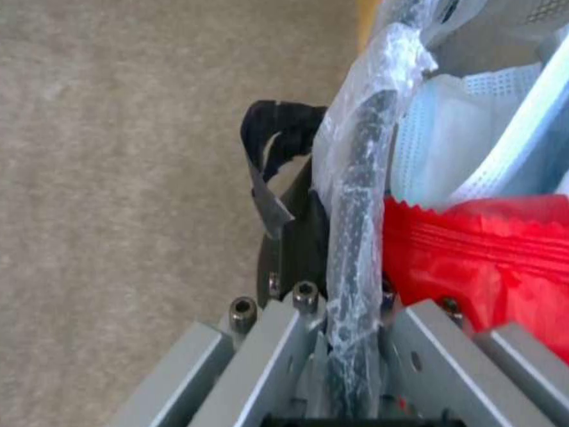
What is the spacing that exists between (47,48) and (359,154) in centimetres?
46.8

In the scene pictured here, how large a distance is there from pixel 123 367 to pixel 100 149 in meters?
0.197

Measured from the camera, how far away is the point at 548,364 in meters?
0.071

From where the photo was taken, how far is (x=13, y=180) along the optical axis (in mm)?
362

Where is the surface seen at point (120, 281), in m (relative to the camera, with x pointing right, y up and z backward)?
(-0.187, -0.059, -0.359)

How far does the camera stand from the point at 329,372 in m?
0.095

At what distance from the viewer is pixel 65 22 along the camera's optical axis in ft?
1.365

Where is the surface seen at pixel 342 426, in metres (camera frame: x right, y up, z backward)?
(0.012, -0.033, -0.064)

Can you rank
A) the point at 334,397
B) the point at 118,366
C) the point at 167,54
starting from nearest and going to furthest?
1. the point at 334,397
2. the point at 118,366
3. the point at 167,54

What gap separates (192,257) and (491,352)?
0.342 m

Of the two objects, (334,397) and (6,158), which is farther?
(6,158)

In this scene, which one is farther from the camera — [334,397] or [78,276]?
[78,276]

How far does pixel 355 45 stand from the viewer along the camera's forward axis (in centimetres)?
48.7

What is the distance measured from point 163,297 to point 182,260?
1.50 inches

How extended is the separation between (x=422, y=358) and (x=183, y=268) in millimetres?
332

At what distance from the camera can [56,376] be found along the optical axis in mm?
328

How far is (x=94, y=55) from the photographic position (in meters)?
0.412

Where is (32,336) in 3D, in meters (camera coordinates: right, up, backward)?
(-0.267, -0.097, -0.332)

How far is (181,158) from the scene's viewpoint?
0.403m

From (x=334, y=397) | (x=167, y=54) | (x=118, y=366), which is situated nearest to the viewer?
(x=334, y=397)

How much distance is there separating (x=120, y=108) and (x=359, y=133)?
38.6 cm

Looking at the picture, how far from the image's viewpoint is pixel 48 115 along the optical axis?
0.386 m

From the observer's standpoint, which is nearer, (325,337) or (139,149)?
(325,337)
